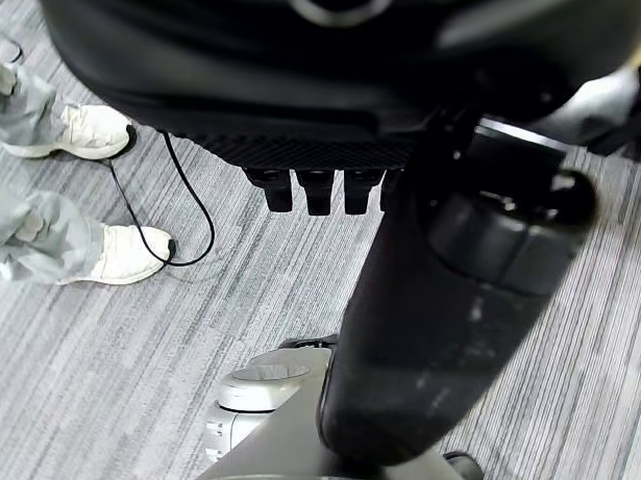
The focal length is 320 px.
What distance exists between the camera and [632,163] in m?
0.638

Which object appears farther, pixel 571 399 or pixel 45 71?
pixel 45 71

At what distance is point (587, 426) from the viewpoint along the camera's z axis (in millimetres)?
529

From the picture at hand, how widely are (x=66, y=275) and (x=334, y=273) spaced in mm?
528

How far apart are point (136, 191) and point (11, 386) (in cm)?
46.0

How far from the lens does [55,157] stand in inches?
30.92

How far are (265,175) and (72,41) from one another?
0.275 ft

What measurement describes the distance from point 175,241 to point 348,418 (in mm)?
692

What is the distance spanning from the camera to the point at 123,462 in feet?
1.908

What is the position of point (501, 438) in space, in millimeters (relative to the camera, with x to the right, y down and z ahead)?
(326, 358, 539)

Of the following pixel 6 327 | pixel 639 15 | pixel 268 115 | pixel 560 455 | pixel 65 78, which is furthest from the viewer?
pixel 65 78

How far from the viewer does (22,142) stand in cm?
69.5

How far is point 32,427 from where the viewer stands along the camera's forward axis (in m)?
0.618

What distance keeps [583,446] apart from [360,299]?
73.6cm

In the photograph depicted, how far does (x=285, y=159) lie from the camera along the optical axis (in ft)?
0.313

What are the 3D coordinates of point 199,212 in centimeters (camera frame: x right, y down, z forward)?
(-26.0, -5.8, 70.5)

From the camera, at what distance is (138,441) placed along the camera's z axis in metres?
0.588

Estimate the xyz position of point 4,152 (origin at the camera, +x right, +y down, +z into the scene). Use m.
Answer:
(-0.762, -0.211, 0.810)

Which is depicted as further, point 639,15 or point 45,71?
point 45,71

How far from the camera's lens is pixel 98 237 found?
66.8 cm

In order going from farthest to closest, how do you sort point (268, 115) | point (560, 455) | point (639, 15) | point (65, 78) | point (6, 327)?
point (65, 78) → point (6, 327) → point (560, 455) → point (268, 115) → point (639, 15)

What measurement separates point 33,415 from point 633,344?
1156 millimetres

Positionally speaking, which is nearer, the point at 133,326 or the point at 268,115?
the point at 268,115
